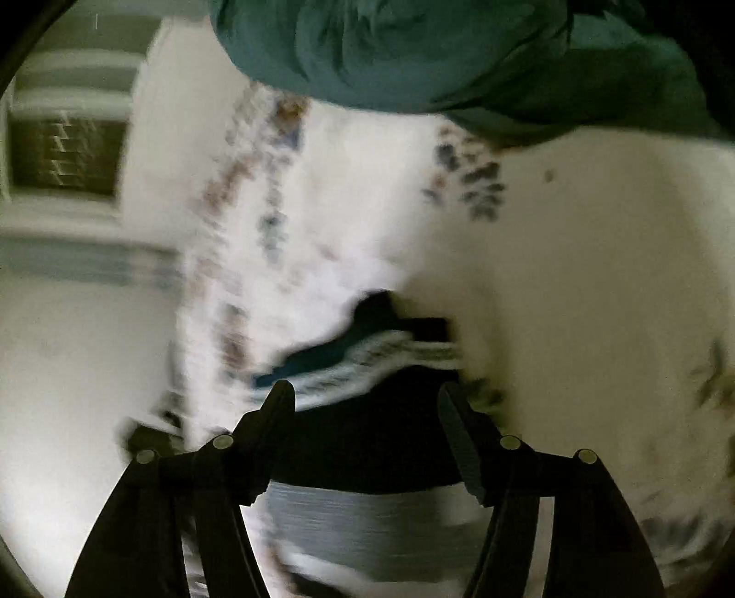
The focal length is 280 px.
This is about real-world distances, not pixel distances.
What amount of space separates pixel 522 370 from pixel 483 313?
36 millimetres

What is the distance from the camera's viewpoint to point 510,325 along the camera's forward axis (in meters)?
0.13

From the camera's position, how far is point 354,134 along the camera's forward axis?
0.22 metres

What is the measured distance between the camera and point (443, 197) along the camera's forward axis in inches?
6.15

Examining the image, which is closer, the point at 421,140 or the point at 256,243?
the point at 421,140

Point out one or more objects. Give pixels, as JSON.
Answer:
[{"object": "barred window", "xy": [69, 157]}]

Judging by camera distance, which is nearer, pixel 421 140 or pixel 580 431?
pixel 580 431

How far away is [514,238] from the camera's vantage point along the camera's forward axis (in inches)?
4.95

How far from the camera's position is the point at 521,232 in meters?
0.12

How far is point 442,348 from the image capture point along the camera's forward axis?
0.502 ft

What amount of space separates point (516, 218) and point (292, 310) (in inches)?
8.63

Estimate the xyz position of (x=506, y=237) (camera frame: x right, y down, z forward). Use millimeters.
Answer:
(74, -39, 129)

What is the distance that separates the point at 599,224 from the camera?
0.304 ft

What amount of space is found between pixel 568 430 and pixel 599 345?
0.137 feet

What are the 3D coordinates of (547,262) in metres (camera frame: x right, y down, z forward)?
(0.088, -0.024, 0.113)

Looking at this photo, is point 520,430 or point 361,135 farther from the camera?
point 361,135

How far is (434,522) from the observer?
0.14 metres

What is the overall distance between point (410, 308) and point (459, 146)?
4.24 inches
